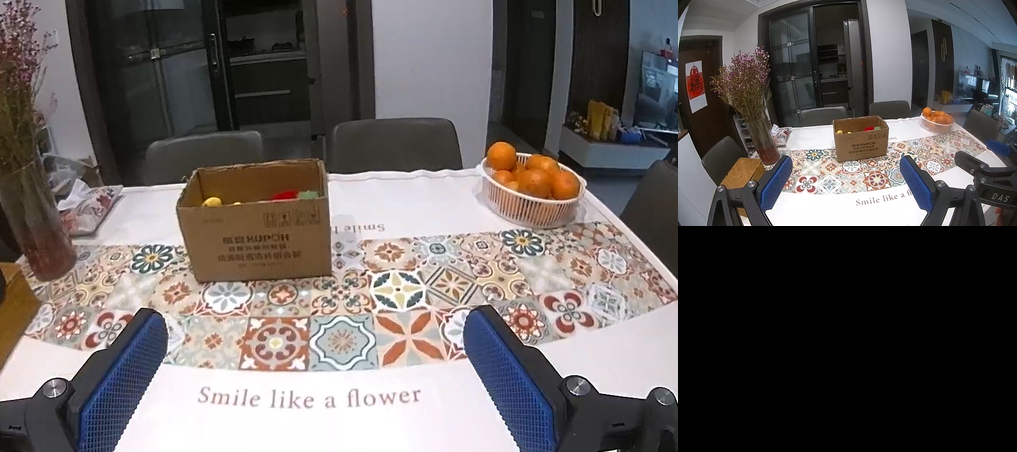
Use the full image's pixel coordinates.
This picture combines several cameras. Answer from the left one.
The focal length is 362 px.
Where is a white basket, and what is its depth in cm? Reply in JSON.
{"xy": [531, 206], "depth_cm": 63.7}
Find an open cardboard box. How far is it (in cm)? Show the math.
Pixel: (257, 221)
Edge pixels: (179, 227), (330, 216)
Apparent size = sqrt((330 - 179)^2 + (227 - 216)^2) = 151 px
True size: about 23.5 cm
Depth = focal length * true size / apparent size = 362 * 23.5 / 151 = 56.3 cm
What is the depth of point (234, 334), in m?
0.495
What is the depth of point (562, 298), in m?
0.481
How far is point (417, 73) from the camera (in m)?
1.580
